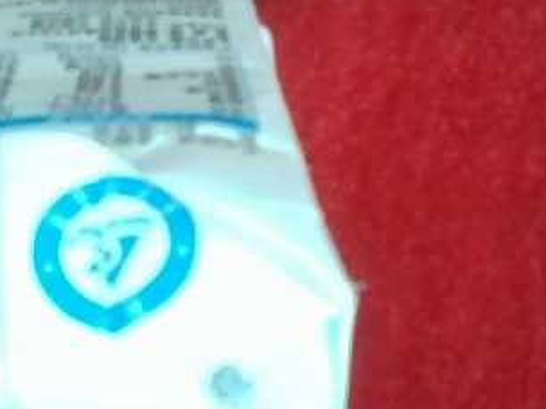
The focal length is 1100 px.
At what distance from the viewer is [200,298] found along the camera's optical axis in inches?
3.57

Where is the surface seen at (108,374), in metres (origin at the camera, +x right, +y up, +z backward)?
(-0.014, -0.014, -0.091)

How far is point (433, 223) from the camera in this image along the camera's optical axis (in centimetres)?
20.7

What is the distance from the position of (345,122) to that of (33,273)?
0.114 m

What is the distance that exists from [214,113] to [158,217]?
2.4 centimetres

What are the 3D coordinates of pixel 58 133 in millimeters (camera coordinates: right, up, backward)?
(-20, 7, -104)

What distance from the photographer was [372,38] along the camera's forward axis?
0.628ft

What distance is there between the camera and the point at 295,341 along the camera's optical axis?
0.092m

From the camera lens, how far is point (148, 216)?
93mm

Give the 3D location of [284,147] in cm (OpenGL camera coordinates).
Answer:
(0.1, 0.6, -11.1)

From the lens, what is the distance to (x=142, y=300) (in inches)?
3.55

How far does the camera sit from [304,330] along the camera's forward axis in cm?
9.2

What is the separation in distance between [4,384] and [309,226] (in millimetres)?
29

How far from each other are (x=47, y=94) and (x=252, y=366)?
42 mm

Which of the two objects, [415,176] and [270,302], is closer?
[270,302]

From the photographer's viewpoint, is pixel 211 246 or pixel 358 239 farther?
pixel 358 239

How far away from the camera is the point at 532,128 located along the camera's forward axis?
0.202m

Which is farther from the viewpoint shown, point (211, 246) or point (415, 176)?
point (415, 176)

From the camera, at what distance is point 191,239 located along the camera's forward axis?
0.092 m
